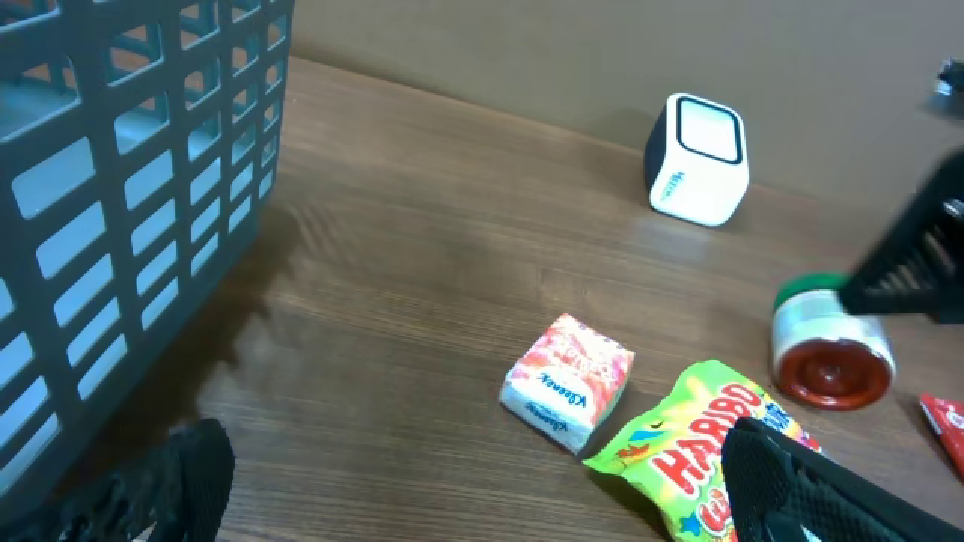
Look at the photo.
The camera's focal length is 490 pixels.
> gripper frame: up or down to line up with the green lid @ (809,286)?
In the gripper's own frame, the vertical direction toward the green lid @ (809,286) is down.
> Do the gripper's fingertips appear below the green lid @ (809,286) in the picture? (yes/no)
Yes.
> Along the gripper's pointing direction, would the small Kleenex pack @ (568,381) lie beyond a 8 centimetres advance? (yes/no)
yes
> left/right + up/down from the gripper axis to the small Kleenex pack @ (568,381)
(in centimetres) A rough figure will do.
Go 5 centimetres to the right and 10 centimetres down.
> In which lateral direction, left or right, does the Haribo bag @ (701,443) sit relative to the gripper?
That's right.
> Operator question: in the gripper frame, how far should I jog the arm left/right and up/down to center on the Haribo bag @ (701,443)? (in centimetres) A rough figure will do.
To line the gripper up with the Haribo bag @ (701,443) in its own frame, it should move 12 centimetres to the right and 12 centimetres down.
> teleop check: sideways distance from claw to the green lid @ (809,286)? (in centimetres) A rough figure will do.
Should be 23 centimetres to the right.
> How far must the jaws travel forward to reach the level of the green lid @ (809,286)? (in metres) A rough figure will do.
About 0.24 metres, forward only.
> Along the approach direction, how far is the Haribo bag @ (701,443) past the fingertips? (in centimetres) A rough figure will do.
The Haribo bag @ (701,443): 12 centimetres.
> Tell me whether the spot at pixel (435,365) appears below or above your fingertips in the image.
The spot at pixel (435,365) appears above the fingertips in the image.
